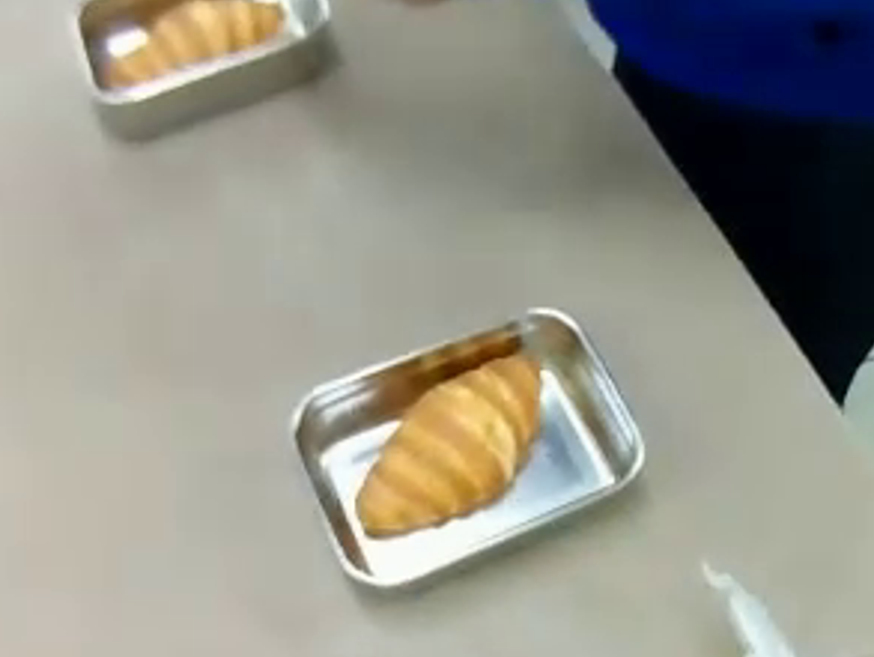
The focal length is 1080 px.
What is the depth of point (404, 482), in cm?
61.4
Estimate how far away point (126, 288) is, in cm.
68.5
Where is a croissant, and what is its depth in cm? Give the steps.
Location: (457, 452)
Edge pixels: (361, 489), (538, 410)
Size in pixels = sqrt((538 - 361)**2 + (489 - 410)**2) = 194 px
Physical size ~ 11.5 cm
Depth = focal length * physical size / size in pixels = 1080 * 11.5 / 194 = 64.0 cm
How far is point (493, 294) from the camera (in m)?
0.710
